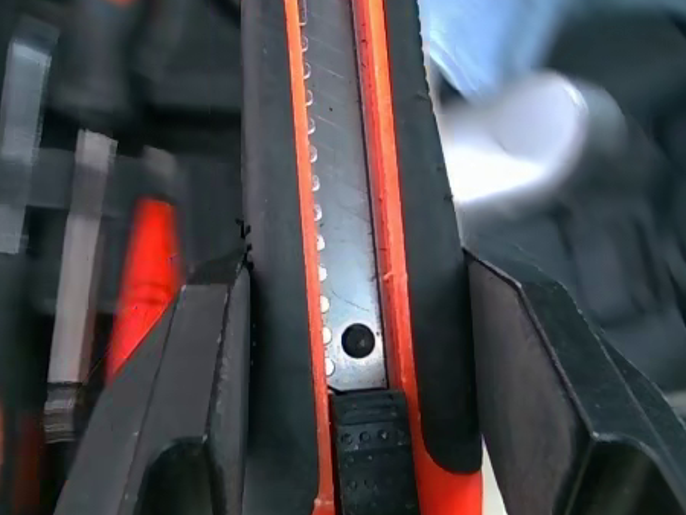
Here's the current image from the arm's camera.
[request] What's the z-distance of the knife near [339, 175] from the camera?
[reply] 4.2 inches
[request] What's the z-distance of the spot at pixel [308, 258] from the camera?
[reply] 3.7 inches
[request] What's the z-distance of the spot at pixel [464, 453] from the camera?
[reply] 3.5 inches
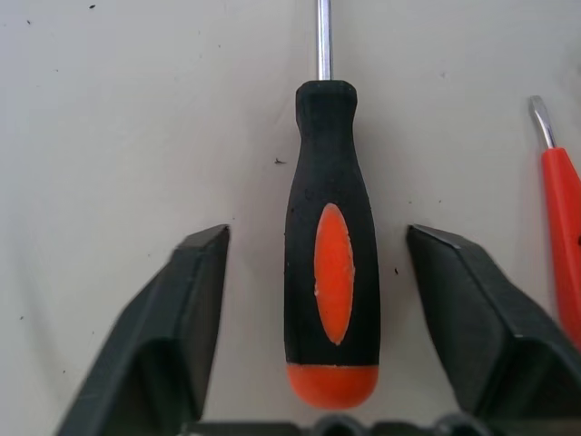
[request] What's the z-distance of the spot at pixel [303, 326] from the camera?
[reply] 3.2 inches
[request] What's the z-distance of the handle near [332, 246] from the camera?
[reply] 3.2 inches
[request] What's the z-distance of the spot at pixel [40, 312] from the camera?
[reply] 4.1 inches
